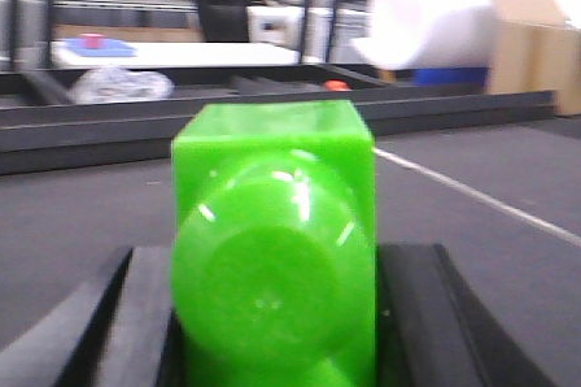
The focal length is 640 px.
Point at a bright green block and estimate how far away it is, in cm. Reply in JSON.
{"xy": [274, 264], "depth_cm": 9.2}
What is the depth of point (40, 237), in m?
0.852
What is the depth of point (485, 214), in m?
1.043
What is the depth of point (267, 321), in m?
0.095
